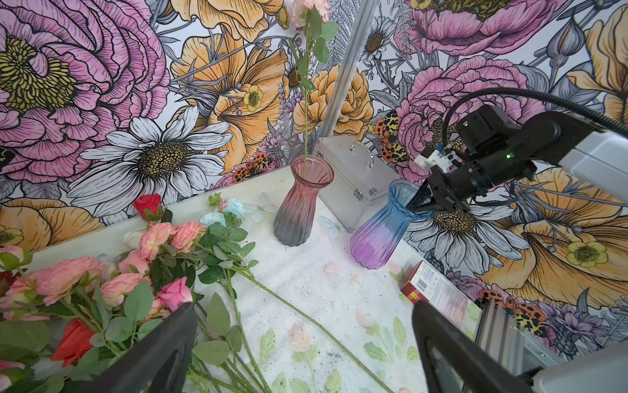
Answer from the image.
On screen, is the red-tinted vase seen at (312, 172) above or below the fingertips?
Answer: Above.
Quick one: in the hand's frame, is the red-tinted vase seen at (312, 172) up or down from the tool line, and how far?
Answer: Down: 10.7 centimetres.
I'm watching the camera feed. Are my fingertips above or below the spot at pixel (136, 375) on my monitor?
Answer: Above.
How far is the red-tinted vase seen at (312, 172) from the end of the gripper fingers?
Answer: Approximately 42.3 centimetres.
